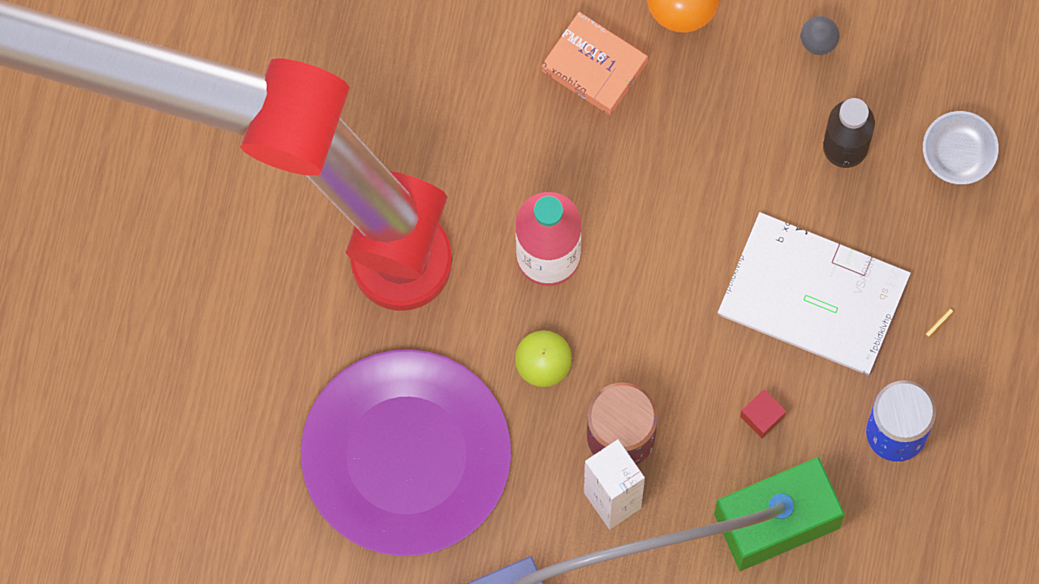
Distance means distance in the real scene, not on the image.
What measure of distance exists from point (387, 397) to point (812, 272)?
1.572ft

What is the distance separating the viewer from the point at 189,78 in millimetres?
4516

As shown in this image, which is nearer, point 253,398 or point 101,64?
point 101,64

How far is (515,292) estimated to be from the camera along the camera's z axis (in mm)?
5006

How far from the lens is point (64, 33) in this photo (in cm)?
454.7

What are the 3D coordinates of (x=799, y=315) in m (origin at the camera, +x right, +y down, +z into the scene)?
(0.303, 0.025, 4.987)

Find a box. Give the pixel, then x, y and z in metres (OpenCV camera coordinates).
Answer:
(614, 484), at (0.098, 0.199, 4.771)

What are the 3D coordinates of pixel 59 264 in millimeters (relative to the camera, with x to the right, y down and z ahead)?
(-500, -30, 5016)

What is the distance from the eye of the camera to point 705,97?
5.053m

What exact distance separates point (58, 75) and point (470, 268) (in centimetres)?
63.8

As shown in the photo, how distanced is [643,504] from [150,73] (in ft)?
2.598

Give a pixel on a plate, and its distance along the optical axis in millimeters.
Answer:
(405,453), 4964 millimeters

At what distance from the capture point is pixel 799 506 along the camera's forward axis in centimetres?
485.8

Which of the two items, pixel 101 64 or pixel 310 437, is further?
pixel 310 437

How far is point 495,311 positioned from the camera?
5.001 m

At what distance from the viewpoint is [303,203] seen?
16.501 feet

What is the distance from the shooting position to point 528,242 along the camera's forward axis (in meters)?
4.863

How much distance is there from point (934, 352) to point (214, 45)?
85.7 cm
